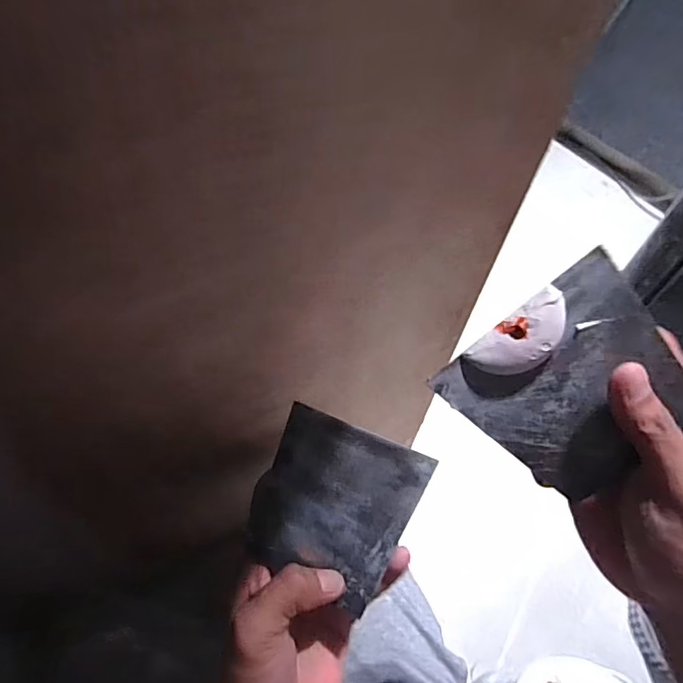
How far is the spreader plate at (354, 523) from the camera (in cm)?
29.3
